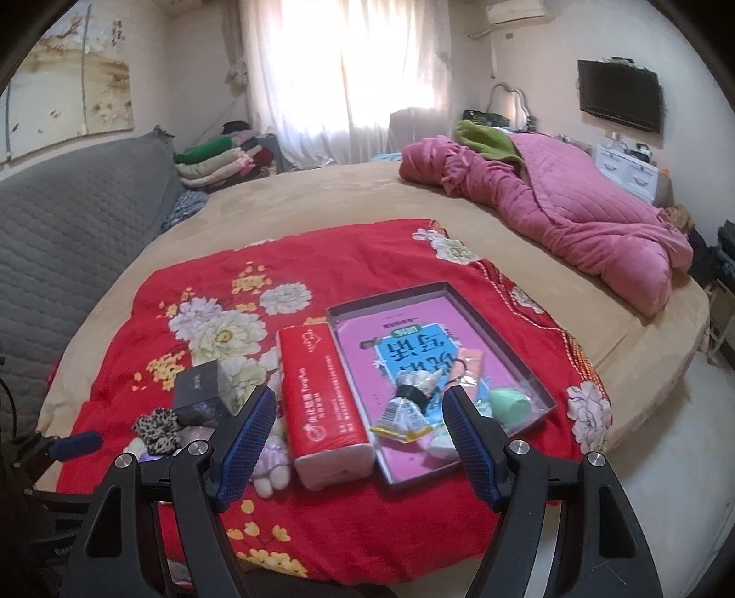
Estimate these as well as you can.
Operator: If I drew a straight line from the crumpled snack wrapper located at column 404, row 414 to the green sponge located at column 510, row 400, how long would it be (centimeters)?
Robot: About 12.4 cm.
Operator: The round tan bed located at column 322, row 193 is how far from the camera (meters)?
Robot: Roughly 1.162 m from the viewpoint.
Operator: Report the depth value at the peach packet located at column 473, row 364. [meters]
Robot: It's roughly 0.363 m from the lens.
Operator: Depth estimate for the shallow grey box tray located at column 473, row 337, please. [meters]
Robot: Maybe 0.427 m.
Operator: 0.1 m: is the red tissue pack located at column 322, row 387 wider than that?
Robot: No
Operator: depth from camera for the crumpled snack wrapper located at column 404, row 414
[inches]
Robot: Its depth is about 11.7 in.
